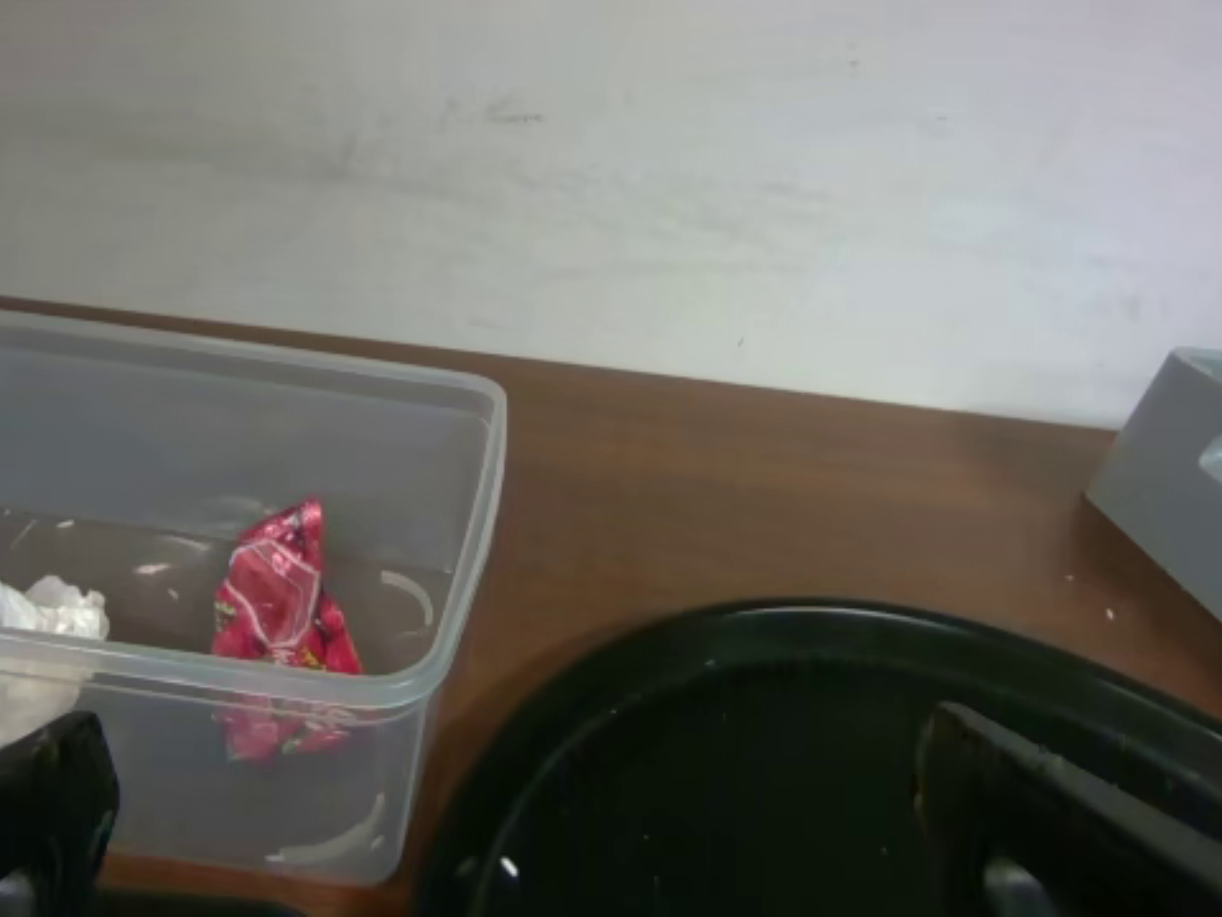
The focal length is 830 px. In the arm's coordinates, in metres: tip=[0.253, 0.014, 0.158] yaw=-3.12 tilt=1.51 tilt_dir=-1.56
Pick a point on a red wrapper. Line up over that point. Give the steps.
Red wrapper: pixel (278, 620)
Going straight down, the gripper lands: below the picture
Gap right in the picture ≈ -0.082 m
Gap up in the picture ≈ 0.198 m
Picture right, in the arm's axes = (cos(yaw), sin(yaw)) = (cos(-3.12), sin(-3.12)) = (-1.000, -0.022)
Picture up, in the arm's axes = (-sin(yaw), cos(yaw)) = (0.022, -1.000)
Move = gap right · picture right + gap up · picture up = -0.082 · (-1.000, -0.022) + 0.198 · (0.022, -1.000) = (0.086, -0.196) m
New position = tip + move = (0.253, 0.014) + (0.086, -0.196) = (0.339, -0.182) m
Distance to move = √(0.086² + (-0.196)²) = 0.214 m
Lined up before moving (within 0.02 m)? 0.214 ≥ 0.02, so no
